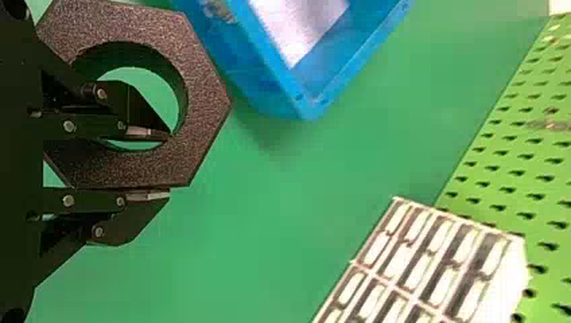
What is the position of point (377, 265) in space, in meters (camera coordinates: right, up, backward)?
(0.165, -0.185, -0.526)

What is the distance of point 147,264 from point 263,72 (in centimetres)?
25.9

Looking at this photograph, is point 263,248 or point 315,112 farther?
point 263,248

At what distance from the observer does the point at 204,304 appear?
39.5 cm

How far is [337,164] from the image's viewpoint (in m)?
0.494

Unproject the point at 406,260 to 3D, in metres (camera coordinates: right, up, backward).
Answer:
(0.207, -0.168, -0.503)

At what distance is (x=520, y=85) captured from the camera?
788 mm

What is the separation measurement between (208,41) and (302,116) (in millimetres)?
133

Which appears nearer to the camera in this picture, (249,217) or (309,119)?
(309,119)

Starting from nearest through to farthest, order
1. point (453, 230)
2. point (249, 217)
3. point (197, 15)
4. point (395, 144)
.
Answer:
point (197, 15), point (249, 217), point (453, 230), point (395, 144)

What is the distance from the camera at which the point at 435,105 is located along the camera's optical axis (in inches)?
24.74

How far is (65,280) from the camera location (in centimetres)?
29.6

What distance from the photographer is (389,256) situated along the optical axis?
1.720 feet

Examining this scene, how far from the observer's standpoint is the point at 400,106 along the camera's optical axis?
562 mm

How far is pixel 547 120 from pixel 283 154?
26.72 inches

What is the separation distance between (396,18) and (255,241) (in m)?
0.351

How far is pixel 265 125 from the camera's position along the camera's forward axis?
1.311 feet

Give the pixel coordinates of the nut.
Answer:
(205,101)
